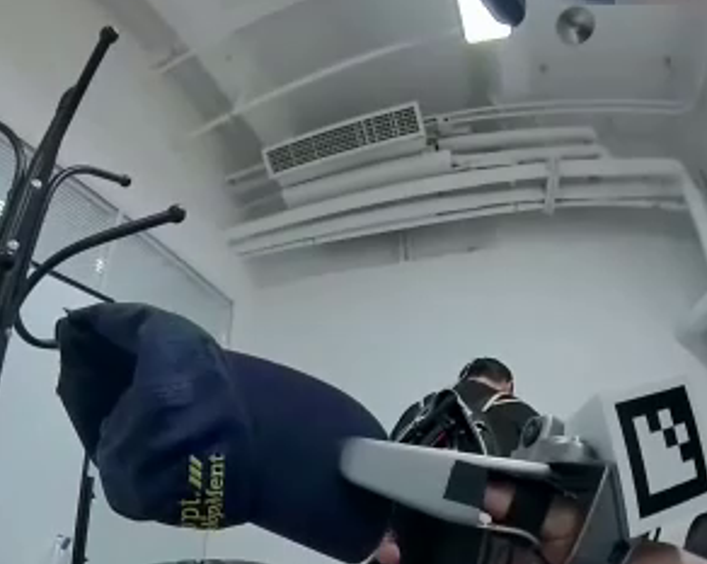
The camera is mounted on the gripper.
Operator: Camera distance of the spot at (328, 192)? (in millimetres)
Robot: approximately 2382 millimetres
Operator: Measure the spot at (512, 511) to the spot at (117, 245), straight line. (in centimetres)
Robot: approximately 181.5 centimetres
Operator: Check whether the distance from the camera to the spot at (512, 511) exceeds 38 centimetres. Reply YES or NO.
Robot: NO
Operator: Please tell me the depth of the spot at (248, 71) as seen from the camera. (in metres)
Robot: approximately 2.159 metres
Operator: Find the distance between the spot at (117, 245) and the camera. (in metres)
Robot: approximately 1.513 metres
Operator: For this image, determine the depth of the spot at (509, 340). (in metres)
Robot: approximately 2.271 metres
